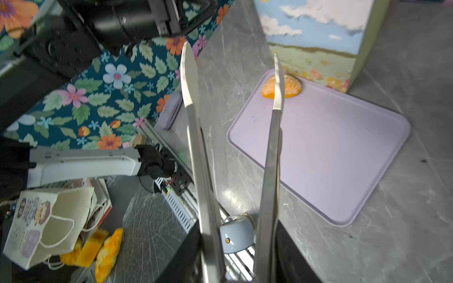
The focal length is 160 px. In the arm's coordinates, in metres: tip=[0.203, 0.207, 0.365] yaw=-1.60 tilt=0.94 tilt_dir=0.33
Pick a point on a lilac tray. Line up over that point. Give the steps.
Lilac tray: at (345, 137)
Spot straight below the gripper: (235, 227)
Offset right in the image ≈ 0.129 m
Offset up in the image ≈ 0.153 m
Image right, in the arm's axes = (cos(yaw), sin(yaw)) = (cos(-1.60), sin(-1.60)) = (-0.029, -1.000)
Image up, in the arm's axes = (-sin(yaw), cos(yaw)) = (1.000, -0.029)
Move = offset right × image right + offset up × image up = 0.129 × (-0.029, -1.000) + 0.153 × (1.000, -0.029) = (0.149, -0.133) m
Goal = tip + move = (0.203, 0.207) + (0.149, -0.133) = (0.352, 0.074) m
Distance to move = √(0.149² + (-0.133)²) = 0.200 m
Lined up to begin with (within 0.02 m)? 0.200 ≥ 0.02, so no
